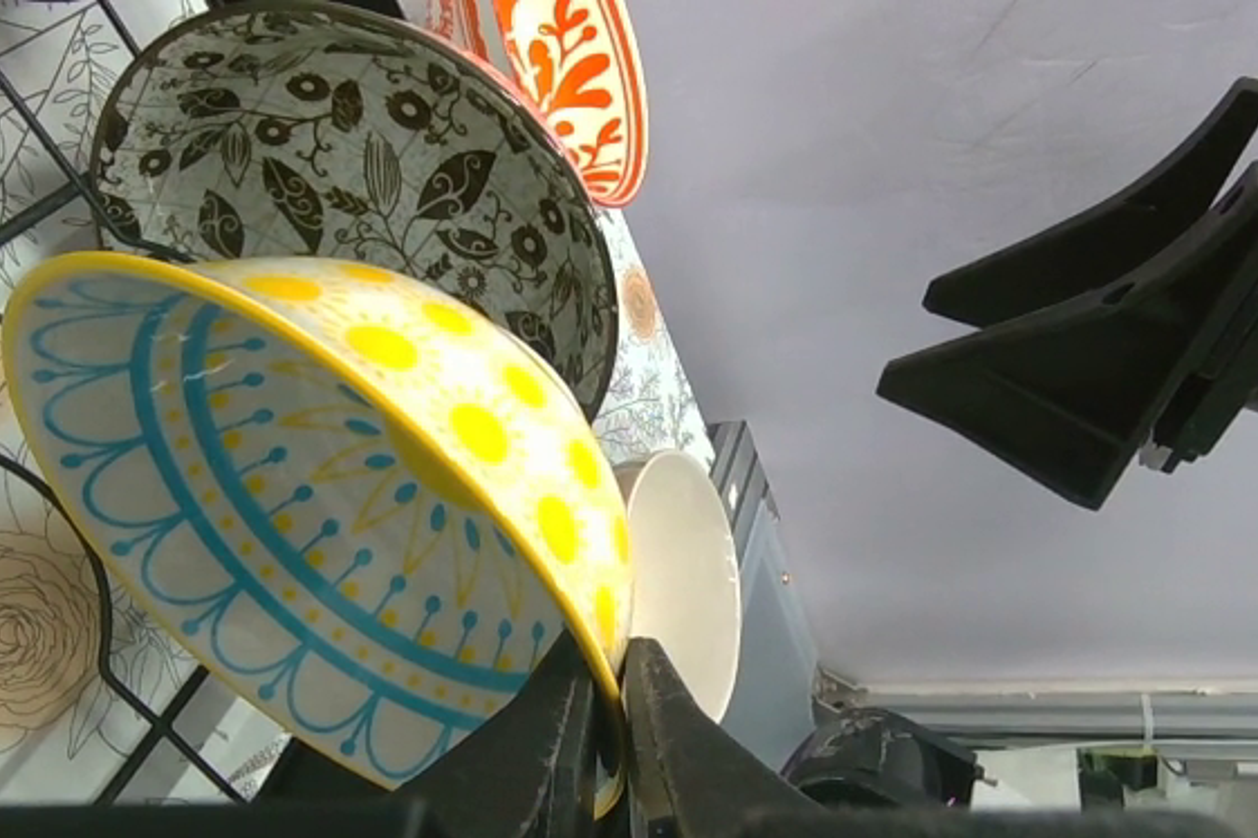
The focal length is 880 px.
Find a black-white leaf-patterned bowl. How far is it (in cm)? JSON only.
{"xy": [274, 128], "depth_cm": 20.5}
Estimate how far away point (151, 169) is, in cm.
18.8
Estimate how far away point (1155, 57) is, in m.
0.40
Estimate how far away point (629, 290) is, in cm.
47.3
